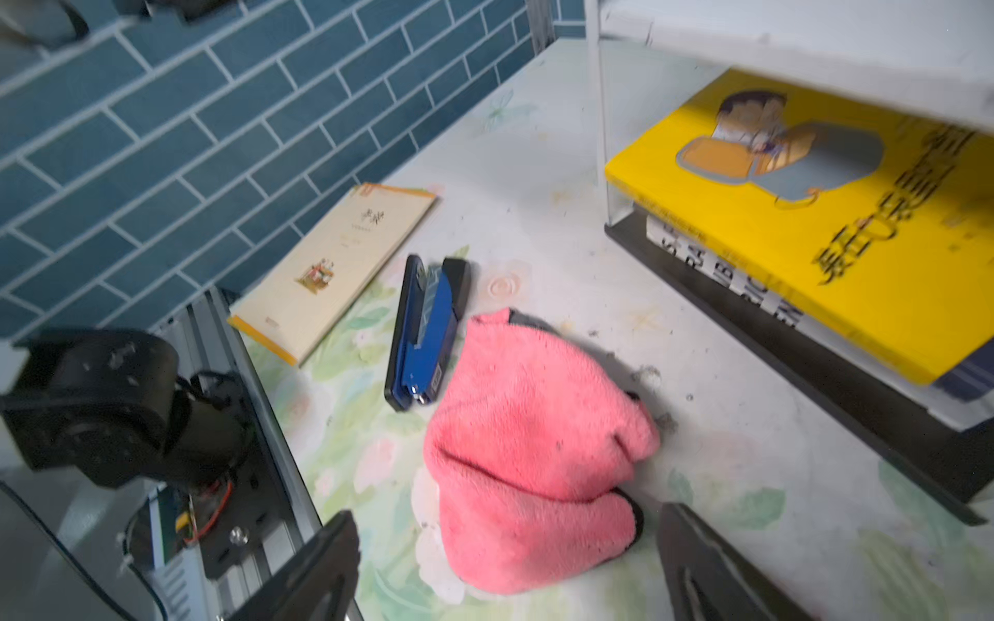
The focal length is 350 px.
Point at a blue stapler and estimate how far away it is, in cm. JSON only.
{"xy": [436, 290], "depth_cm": 33.6}
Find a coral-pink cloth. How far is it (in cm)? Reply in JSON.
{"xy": [540, 434], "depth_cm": 21.7}
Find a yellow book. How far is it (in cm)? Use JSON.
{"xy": [836, 195], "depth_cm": 19.3}
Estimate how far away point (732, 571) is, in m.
0.066
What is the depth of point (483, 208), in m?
0.436
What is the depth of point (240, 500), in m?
0.297
